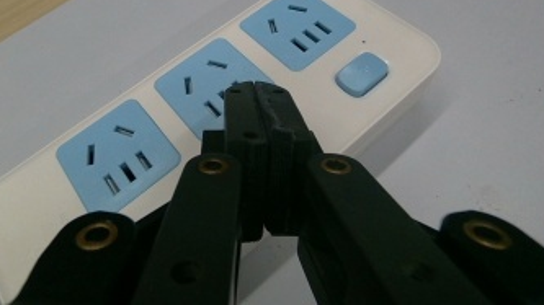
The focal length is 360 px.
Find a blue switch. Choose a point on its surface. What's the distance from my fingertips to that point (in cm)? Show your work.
Where the fingertips would meet: pixel (260, 115), depth ≈ 11.2 cm
Blue switch: pixel (365, 72), depth ≈ 12.5 cm
Forward = object depth − fingertip depth = 12.5 − 11.2 = 1.3 cm
Right of the fingertips ≈ 3.8 cm
Down from the fingertips ≈ -1.5 cm
Total distance = √(forward² + right² + down²) = √(1.3² + 3.8² + (-1.5)²) = 4.3 cm
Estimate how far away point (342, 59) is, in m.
0.131
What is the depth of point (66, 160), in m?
0.122
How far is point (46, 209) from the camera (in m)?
0.114
